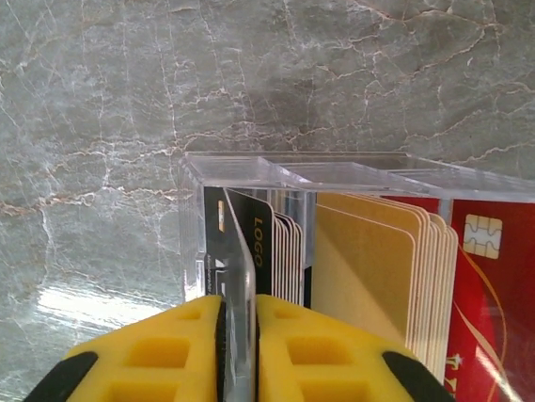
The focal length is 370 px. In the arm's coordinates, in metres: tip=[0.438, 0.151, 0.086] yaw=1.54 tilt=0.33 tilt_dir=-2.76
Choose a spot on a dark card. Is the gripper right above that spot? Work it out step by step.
Dark card: pixel (258, 228)
Spot straight below the gripper: (245, 288)
Gap right in the image ≈ 0.003 m
Gap up in the image ≈ 0.018 m
Image right, in the arm's axes = (cos(yaw), sin(yaw)) = (cos(1.54), sin(1.54)) = (0.031, 1.000)
Image up, in the arm's axes = (-sin(yaw), cos(yaw)) = (-1.000, 0.031)
Move = gap right * image right + gap up * image up = 0.003 * (0.031, 1.000) + 0.018 * (-1.000, 0.031) = (-0.018, 0.004) m
Target = tip + move = (0.438, 0.151) + (-0.018, 0.004) = (0.420, 0.155) m
Distance to move = sqrt((-0.018)^2 + 0.004^2) = 0.018 m
Lined up (within 0.02 m)? 0.018 < 0.02, so yes
